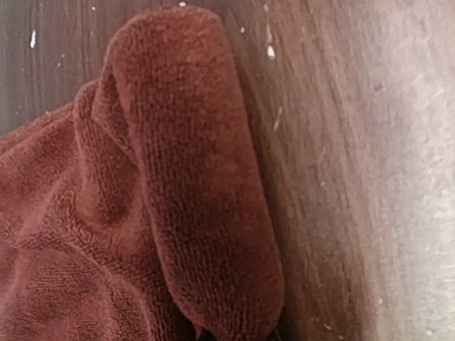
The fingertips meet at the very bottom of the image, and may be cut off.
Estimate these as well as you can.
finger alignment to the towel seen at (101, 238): Left by 5.1 cm, up by 1.3 cm
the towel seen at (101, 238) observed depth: 11.7 cm
